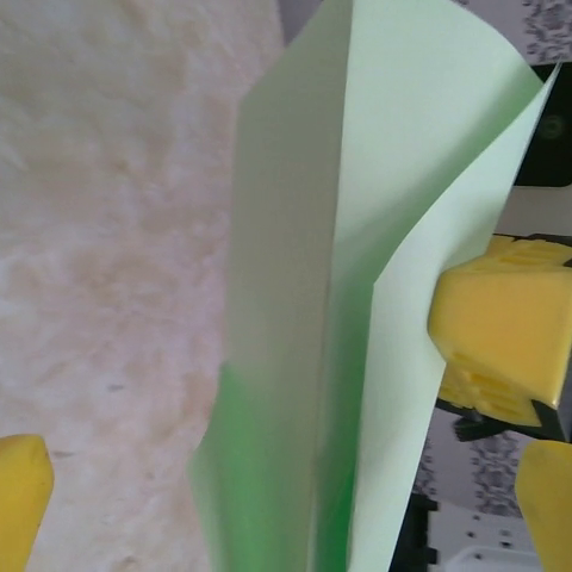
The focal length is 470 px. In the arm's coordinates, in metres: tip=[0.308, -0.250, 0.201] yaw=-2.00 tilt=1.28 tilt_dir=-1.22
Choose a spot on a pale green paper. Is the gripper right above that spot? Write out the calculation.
Pale green paper: pixel (405, 366)
Where the gripper would land: (284, 461)
Offset right in the image ≈ 0.005 m
Offset up in the image ≈ 0.018 m
Image right, in the arm's axes = (cos(yaw), sin(yaw)) = (cos(-2.00), sin(-2.00)) = (-0.416, -0.909)
Image up, in the arm's axes = (-sin(yaw), cos(yaw)) = (0.909, -0.416)
Move = offset right × image right + offset up × image up = 0.005 × (-0.416, -0.909) + 0.018 × (0.909, -0.416) = (0.014, -0.012) m
Target = tip + move = (0.308, -0.250) + (0.014, -0.012) = (0.322, -0.262) m
Distance to move = √(0.014² + (-0.012)²) = 0.018 m
Lined up (within 0.02 m)? 0.018 < 0.02, so yes
